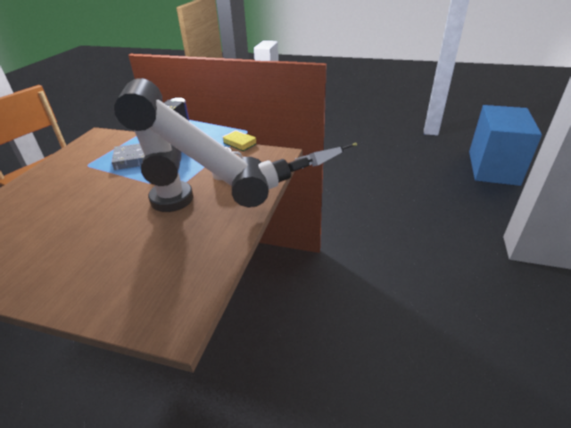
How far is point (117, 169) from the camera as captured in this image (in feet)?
4.339

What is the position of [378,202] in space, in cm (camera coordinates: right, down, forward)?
(63.0, -7.5, 255.9)

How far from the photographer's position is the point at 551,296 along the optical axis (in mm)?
1888

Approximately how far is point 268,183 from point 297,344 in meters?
0.974

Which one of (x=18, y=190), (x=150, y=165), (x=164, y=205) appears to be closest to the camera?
(x=150, y=165)

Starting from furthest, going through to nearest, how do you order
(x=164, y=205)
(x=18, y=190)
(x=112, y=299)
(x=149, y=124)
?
(x=18, y=190) → (x=164, y=205) → (x=149, y=124) → (x=112, y=299)

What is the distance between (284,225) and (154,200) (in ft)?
3.614

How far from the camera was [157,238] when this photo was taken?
102.4 centimetres

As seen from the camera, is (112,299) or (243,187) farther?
(243,187)

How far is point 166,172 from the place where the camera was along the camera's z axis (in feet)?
3.426

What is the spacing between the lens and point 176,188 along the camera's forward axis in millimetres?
1110

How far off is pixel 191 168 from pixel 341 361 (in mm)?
1035

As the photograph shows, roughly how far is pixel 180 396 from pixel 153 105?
1.188 metres

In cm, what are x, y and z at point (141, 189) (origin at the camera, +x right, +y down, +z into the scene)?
(-46.4, -7.9, 122.0)

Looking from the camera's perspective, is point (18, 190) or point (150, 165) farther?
point (18, 190)

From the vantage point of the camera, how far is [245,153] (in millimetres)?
1387

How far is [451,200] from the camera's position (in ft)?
8.385

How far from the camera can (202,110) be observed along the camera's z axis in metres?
1.835

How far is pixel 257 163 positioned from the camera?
1.038 meters

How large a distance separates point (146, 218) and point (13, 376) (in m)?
1.172

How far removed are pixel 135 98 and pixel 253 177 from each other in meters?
0.343

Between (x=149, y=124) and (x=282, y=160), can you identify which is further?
(x=282, y=160)

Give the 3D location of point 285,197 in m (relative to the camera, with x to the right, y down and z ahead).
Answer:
(0.002, -0.088, 2.016)
